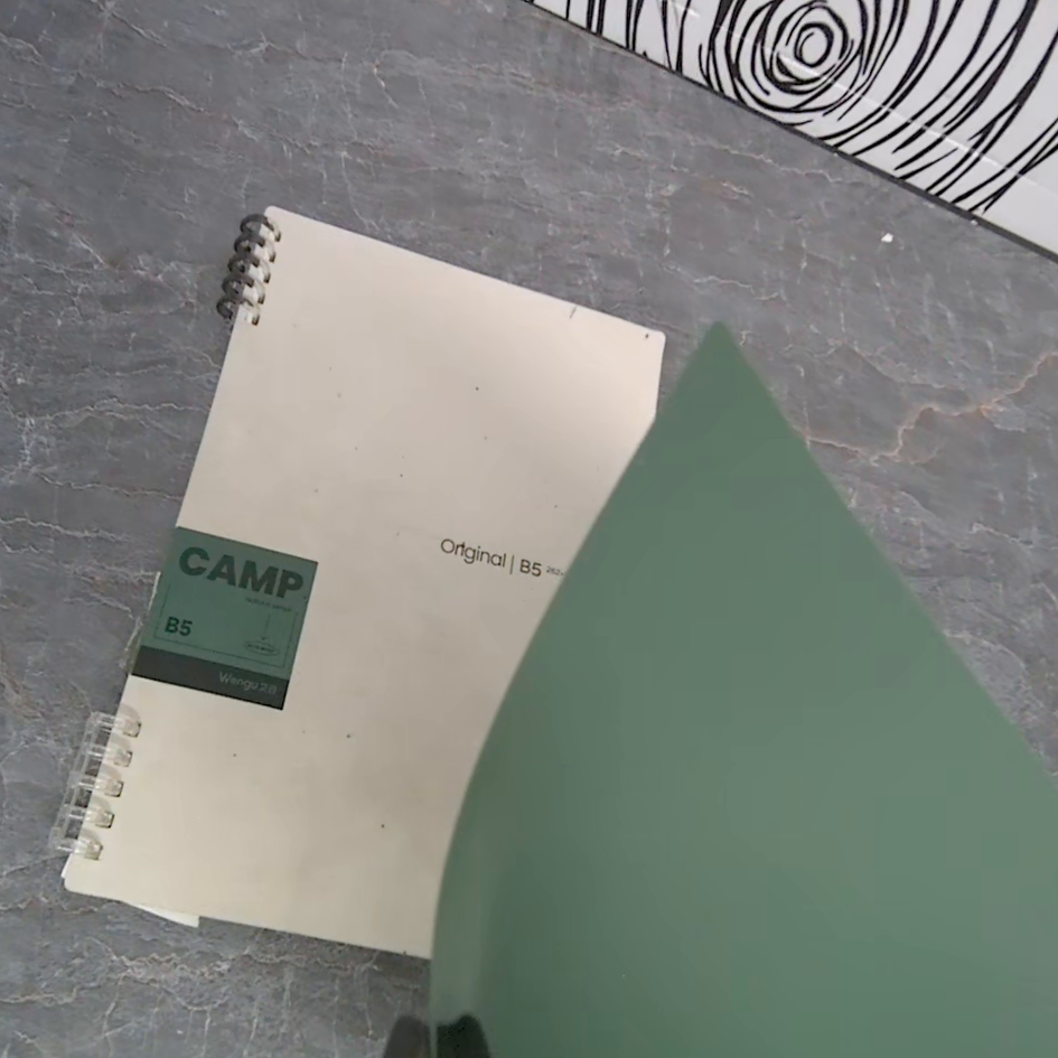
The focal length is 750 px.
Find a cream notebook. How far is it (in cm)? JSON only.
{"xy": [433, 405], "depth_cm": 31.5}
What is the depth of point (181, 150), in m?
0.33
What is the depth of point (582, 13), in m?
0.43
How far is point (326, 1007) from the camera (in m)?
0.25
